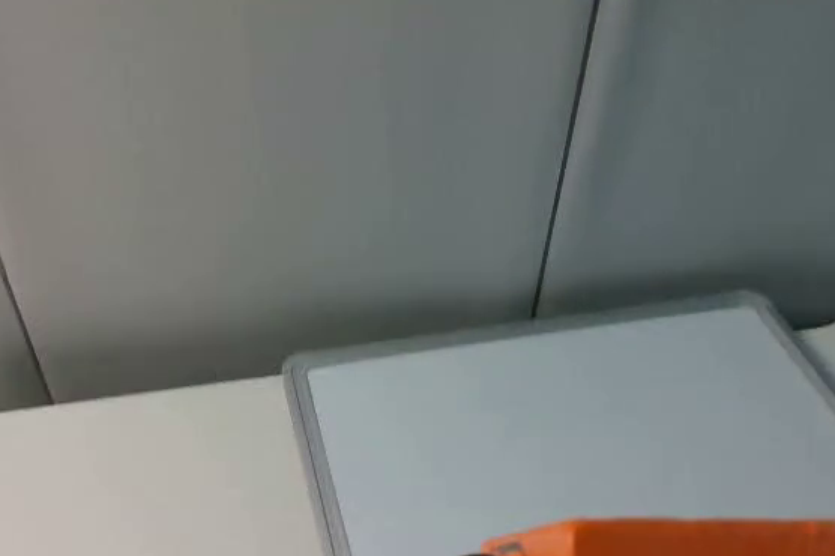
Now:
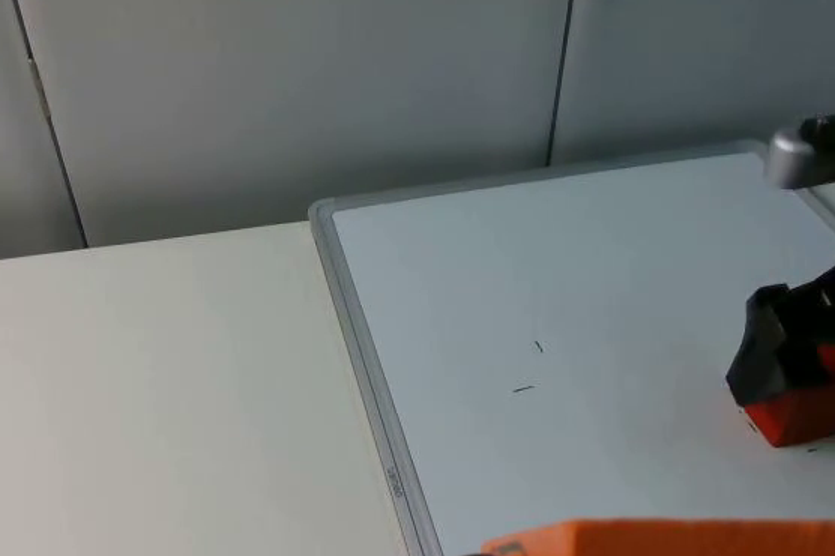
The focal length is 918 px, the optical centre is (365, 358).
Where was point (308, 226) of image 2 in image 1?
[282, 382]
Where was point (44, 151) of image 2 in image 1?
[1, 308]
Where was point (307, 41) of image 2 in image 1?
[283, 202]
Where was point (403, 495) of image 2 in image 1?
out of view
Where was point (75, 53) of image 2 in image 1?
[34, 218]
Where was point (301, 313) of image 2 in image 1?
[273, 498]
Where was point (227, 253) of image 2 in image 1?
[196, 418]
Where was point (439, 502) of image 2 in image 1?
out of view
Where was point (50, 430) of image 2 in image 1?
out of view
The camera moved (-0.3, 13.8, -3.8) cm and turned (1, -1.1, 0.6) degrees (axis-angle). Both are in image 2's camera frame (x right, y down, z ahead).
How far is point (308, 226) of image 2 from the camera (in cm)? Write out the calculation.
In image 1: (282, 382)
Lens distortion: small
Corrected for the turn = (282, 382) rotated by (-1, 1.1, -0.6) degrees = (300, 399)
Parallax in y = 399 - 226 = 173 px
Pixels from centre = 399 - 358 = 41 px
Depth = (focal length × move down - pixels from centre × move ahead) / parallax = (918 × 13.8 - 41 × (-3.8)) / 173 = (12668.4 - (-155.8)) / 173 = 12824.2 / 173 = 74.1 cm
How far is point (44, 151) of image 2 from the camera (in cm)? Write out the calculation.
In image 1: (1, 308)
Lens distortion: small
Corrected for the turn = (1, 308) rotated by (-1, 1.1, -0.6) degrees = (21, 328)
Parallax in y = 328 - 151 = 177 px
Pixels from centre = 328 - 358 = -30 px
Depth = (focal length × move down - pixels from centre × move ahead) / parallax = (918 × 13.8 - (-30) × (-3.8)) / 177 = (12668.4 - 114) / 177 = 12554.4 / 177 = 70.9 cm
